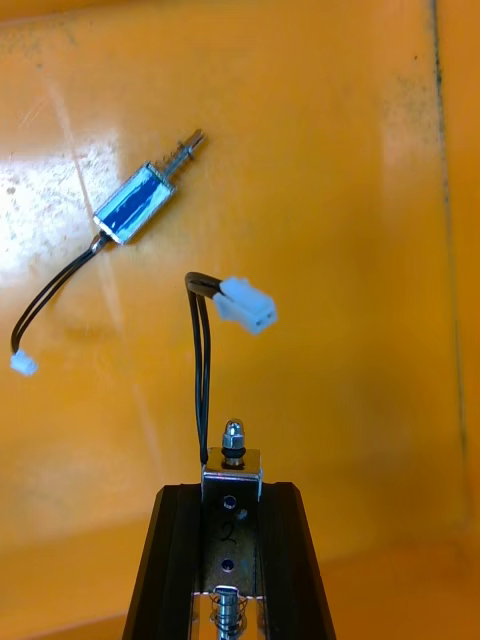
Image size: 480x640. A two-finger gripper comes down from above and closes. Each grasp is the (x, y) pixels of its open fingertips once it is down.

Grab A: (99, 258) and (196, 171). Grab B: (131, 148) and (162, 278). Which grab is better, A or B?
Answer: A

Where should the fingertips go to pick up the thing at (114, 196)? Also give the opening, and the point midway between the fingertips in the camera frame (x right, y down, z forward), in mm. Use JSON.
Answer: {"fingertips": [[77, 267], [199, 140]], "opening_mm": 70, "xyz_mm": [-37, -42, 156]}

